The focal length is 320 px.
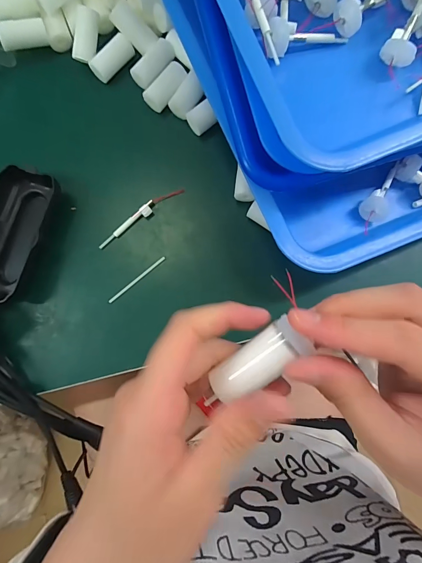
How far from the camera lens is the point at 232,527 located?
0.841ft

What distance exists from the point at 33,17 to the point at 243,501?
47.6 centimetres

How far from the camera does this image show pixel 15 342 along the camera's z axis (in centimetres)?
27.8

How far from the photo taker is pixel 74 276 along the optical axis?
281mm

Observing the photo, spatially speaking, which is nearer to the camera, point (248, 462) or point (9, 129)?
point (9, 129)

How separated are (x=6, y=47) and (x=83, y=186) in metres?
0.14

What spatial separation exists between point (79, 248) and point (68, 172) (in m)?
0.07

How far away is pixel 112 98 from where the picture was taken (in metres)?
0.31

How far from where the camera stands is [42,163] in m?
0.29

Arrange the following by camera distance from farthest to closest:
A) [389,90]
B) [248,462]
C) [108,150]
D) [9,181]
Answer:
[248,462] → [108,150] → [9,181] → [389,90]

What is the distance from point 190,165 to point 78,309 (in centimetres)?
16.3

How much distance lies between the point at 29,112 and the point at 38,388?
0.842 feet

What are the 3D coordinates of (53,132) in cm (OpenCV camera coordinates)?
(-14.9, -14.0, 30.4)

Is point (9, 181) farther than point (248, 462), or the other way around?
point (248, 462)

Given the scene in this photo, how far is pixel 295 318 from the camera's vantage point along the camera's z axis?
13.3cm

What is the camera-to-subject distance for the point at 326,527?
0.25 m

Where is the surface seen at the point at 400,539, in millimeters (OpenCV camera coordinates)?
(129, 175, 218)

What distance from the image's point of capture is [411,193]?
0.26 m

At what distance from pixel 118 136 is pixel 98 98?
4.2 centimetres

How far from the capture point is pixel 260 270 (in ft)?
0.85

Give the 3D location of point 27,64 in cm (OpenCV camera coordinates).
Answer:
(-17.7, -21.0, 31.1)

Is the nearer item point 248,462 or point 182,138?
point 182,138

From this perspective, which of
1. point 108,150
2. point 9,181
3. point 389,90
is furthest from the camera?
point 108,150
